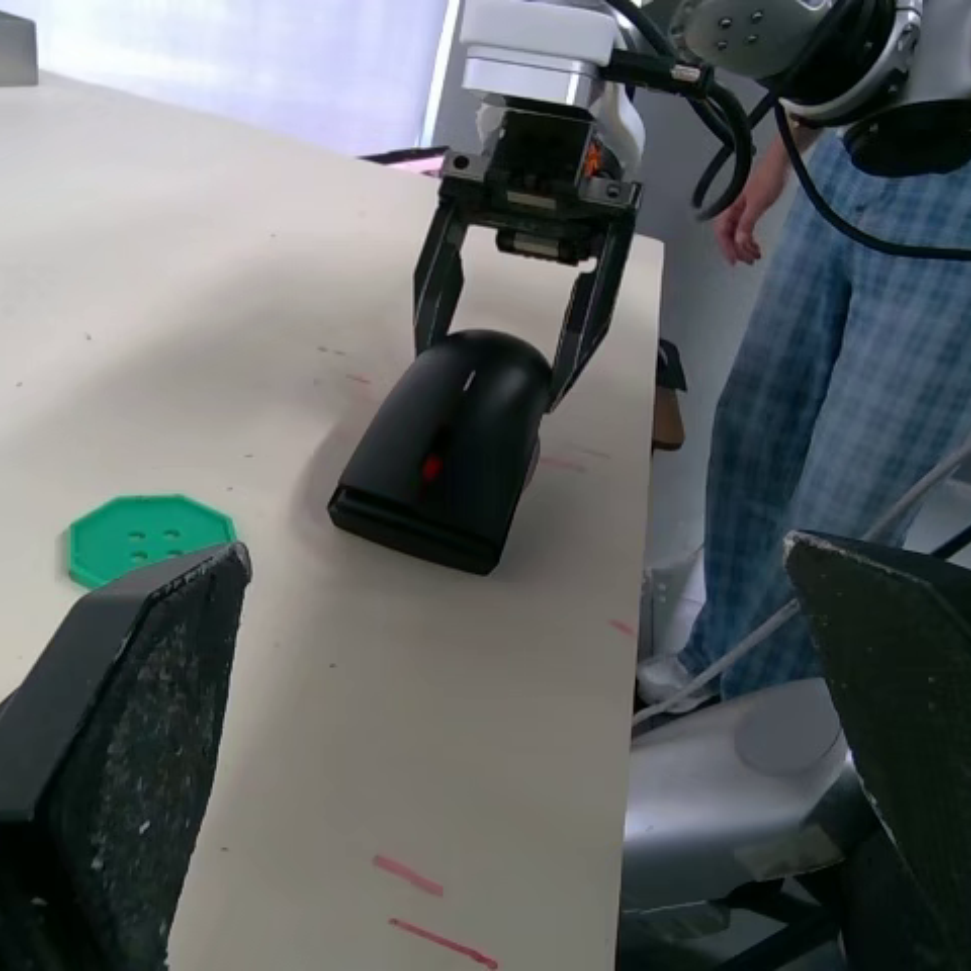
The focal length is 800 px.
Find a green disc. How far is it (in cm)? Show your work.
Position in the image: (126, 535)
Opposite edges: (70, 555), (207, 508)
Span in pixels = sqrt((207 - 70)**2 + (555 - 508)**2) = 145 px
Actual span ~ 4.2 cm
Depth = focal length * actual span / span in pixels = 800 * 4.2 / 145 = 23.2 cm
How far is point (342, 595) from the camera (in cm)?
22.9
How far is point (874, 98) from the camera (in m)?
0.34
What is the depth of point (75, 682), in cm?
6.4
